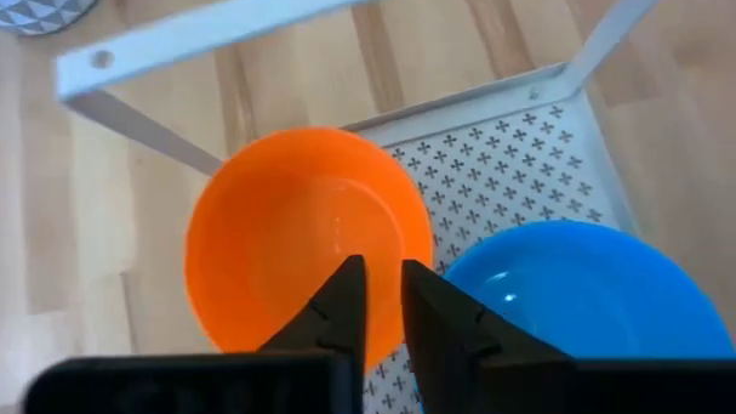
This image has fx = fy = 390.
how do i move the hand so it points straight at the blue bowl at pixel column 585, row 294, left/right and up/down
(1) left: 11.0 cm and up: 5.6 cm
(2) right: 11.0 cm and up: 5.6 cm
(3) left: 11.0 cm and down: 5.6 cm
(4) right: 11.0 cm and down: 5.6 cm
(4)
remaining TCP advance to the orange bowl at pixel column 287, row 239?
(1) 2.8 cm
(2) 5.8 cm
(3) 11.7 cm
(3)
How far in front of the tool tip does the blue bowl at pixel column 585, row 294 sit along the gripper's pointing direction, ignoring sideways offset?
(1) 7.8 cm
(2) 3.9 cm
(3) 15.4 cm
(1)
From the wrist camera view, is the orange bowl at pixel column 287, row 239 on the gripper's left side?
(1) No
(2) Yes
(2)
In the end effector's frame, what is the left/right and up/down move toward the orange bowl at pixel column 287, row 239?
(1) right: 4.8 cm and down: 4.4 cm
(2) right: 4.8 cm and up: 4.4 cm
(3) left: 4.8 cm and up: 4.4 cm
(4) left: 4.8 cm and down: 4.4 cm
(4)
